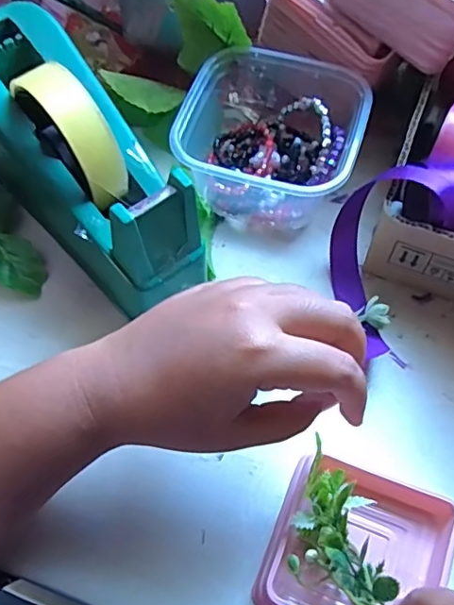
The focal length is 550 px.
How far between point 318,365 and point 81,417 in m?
0.107

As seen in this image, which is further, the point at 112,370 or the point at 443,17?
the point at 443,17

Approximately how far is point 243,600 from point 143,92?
1.146 ft

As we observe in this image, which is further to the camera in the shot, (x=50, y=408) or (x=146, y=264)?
(x=146, y=264)

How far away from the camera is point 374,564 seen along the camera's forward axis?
28.9cm

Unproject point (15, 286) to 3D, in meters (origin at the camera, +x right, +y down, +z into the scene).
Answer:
(-0.143, -0.010, 0.373)

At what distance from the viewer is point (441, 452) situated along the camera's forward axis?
1.057 ft

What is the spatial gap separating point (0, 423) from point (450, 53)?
35.9cm

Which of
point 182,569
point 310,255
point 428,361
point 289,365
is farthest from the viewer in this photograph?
point 310,255

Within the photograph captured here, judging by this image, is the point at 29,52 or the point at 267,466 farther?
the point at 29,52

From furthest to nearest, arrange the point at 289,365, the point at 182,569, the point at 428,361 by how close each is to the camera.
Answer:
the point at 428,361, the point at 182,569, the point at 289,365

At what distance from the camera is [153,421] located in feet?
0.796

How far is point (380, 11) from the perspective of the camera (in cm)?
38.2

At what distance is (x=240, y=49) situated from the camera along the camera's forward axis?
0.409 metres

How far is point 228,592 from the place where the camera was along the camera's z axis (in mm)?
282

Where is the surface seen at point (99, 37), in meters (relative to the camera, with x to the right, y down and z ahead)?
(-0.113, -0.231, 0.510)

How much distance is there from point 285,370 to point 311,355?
0.013 meters

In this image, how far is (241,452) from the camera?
323 mm

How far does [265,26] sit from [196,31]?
57 millimetres

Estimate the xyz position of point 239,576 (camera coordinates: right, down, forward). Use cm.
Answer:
(0.7, 14.9, 28.6)

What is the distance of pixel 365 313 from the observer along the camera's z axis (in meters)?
0.353

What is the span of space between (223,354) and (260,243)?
0.190 meters

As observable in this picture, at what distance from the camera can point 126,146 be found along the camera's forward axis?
1.151 feet
